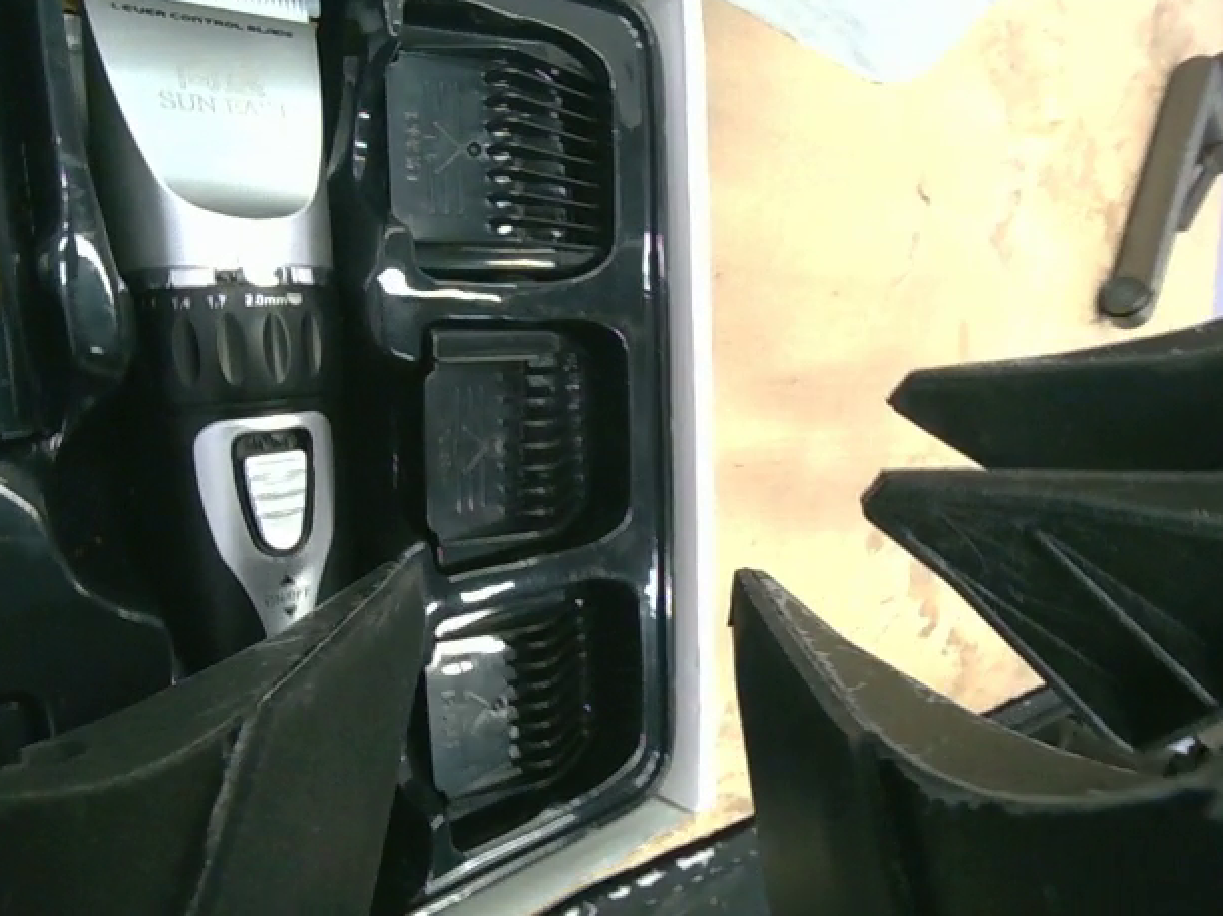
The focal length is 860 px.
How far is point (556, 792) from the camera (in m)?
0.203
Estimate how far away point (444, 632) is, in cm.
17.9
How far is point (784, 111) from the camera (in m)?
0.309
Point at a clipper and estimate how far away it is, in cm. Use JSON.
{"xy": [203, 89], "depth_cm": 14.6}
